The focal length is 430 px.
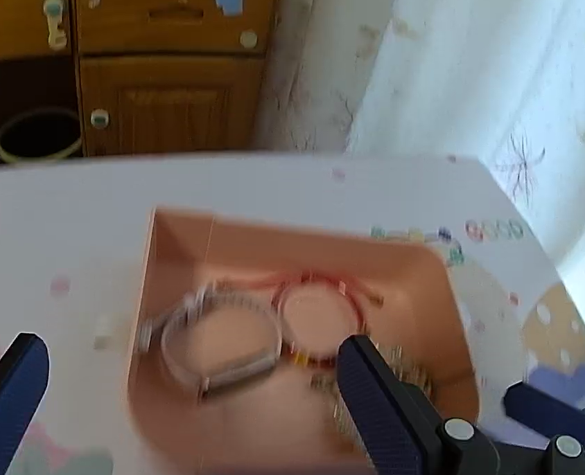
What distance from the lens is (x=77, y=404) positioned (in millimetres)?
186

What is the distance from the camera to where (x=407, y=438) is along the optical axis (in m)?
0.079

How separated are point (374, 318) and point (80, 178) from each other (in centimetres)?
22.9

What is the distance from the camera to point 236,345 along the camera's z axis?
0.232 meters

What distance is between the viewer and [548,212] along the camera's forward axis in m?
0.369

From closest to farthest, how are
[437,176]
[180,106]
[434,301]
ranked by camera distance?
[434,301] → [437,176] → [180,106]

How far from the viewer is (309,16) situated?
59.4cm

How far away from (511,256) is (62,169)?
0.386m

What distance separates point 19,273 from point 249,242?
143 mm

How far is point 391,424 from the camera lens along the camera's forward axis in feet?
0.283

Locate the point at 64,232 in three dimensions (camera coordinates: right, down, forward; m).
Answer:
(-0.147, -0.003, 0.249)

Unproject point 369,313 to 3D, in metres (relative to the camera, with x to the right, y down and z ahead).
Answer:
(0.051, 0.048, 0.270)

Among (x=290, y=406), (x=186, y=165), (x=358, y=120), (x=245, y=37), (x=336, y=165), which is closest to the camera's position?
(x=290, y=406)

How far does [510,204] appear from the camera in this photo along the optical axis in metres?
0.408

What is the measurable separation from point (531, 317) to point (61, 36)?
721mm

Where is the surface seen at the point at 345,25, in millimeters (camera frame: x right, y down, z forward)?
(81, -271, 506)

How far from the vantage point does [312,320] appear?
0.257 metres

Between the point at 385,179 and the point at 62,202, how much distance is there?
0.265 m

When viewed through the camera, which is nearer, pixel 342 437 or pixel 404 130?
pixel 342 437

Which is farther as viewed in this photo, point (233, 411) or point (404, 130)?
point (404, 130)

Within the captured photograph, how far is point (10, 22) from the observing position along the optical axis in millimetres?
498

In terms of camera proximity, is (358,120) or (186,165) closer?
(186,165)

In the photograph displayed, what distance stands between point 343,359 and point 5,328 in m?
0.191
